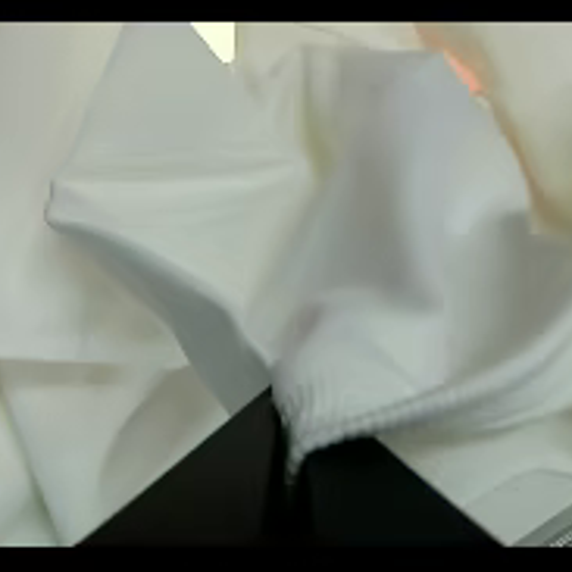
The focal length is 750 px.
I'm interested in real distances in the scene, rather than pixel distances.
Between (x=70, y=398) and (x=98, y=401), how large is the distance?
13 mm

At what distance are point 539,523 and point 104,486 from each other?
26.5cm

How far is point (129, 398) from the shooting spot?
1.161 ft

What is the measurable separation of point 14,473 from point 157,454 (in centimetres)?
6.8

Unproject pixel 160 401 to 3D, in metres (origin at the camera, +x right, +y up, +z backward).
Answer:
(-0.060, -0.056, -0.360)

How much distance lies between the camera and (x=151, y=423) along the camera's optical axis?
0.360m

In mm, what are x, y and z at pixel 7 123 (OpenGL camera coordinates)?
(-116, 68, -311)

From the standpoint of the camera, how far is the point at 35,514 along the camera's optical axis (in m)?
0.361

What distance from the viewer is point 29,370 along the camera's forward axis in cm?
33.5

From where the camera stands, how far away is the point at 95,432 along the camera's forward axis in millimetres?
349

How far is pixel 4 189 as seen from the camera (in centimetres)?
31.1

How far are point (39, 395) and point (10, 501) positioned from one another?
0.060 m

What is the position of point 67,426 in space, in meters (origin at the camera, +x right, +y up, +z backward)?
(-0.101, -0.065, -0.344)

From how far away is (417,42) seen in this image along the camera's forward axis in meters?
0.378

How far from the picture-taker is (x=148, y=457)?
14.18 inches

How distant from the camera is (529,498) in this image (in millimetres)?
451
